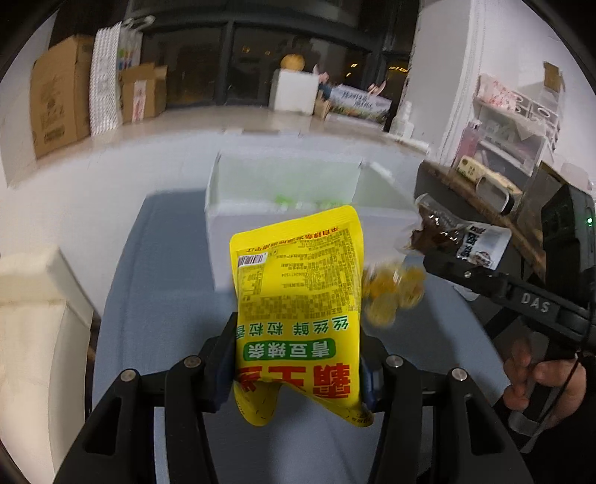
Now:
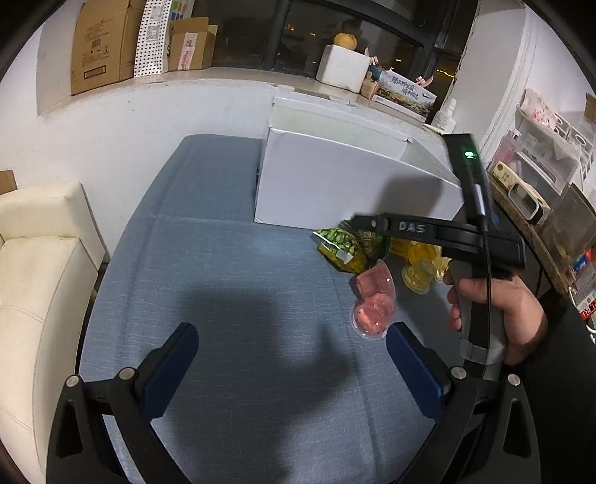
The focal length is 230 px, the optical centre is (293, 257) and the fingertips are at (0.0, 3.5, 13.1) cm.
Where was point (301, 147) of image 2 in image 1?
[239, 222]
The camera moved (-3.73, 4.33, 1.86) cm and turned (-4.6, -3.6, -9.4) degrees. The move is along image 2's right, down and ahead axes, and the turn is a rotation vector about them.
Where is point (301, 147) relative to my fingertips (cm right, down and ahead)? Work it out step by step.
Match in image 1: (239, 222)
Lens distortion: too large to triangulate
Depth by eye ≈ 20.1 cm
Right of the camera ≈ 0.8 cm
Down from the camera ≈ -10.6 cm
Offset = (right, down, depth) - fingertips = (0.8, -10.6, 20.1) - (0.0, 3.5, 13.1) = (0.8, -14.1, 7.0) cm
Would closing now pinch that exact spot? no
